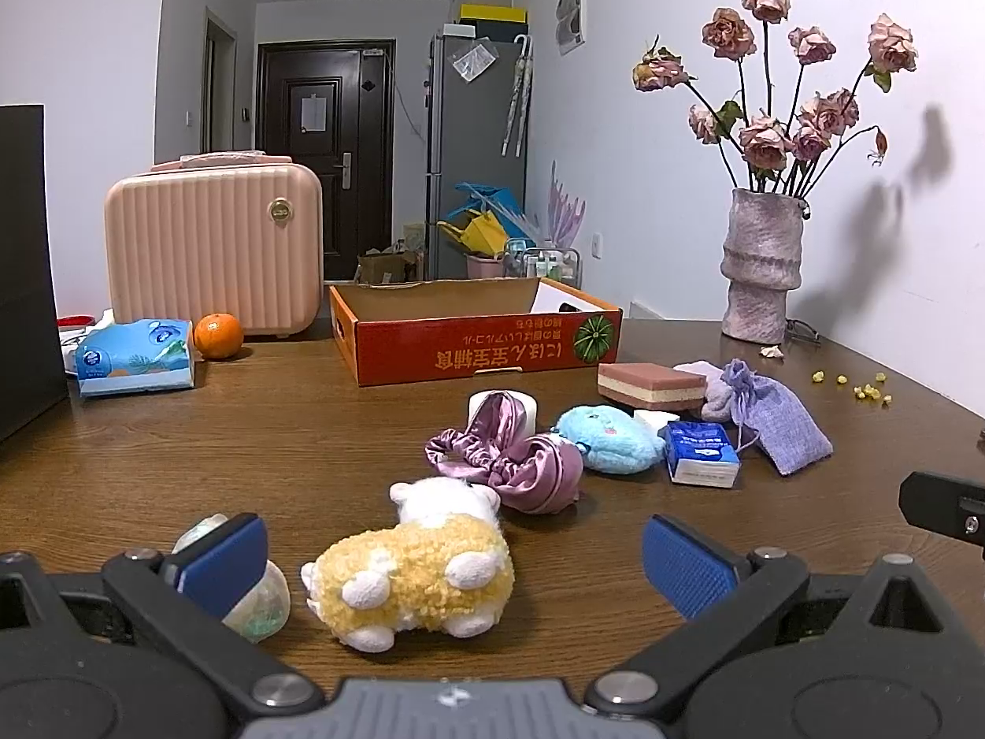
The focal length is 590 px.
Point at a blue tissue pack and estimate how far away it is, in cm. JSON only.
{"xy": [138, 356], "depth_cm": 56.5}
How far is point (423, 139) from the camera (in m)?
4.739
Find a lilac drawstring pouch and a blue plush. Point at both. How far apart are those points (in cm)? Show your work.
Lilac drawstring pouch: at (768, 417), depth ≈ 47.8 cm
Blue plush: at (619, 445), depth ≈ 44.0 cm
Gap across the image ≈ 15.6 cm
Depth gap = 47.8 − 44.0 = 3.8 cm
Straight-line distance = √(gap across the image² + depth gap²) = √(15.6² + 3.8²) = 16.1 cm
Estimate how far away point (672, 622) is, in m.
0.293
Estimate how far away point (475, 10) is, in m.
3.017
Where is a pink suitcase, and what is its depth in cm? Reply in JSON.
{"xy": [199, 239], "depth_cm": 71.1}
